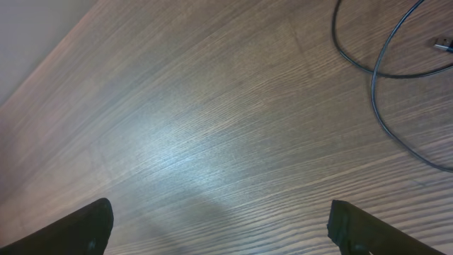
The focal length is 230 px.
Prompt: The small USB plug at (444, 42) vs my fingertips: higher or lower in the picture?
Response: higher

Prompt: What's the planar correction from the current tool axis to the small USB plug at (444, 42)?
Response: right: 0.242 m and up: 0.051 m

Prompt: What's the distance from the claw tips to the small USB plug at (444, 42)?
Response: 0.317 m

